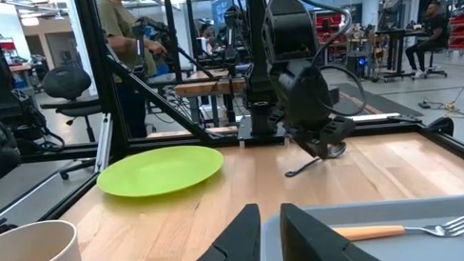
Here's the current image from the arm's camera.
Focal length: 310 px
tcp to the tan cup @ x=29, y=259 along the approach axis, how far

12.2 centimeters.

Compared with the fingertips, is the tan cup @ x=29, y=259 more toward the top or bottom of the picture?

Bottom.

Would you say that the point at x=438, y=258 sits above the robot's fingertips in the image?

No.

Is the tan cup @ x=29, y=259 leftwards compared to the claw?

Yes.

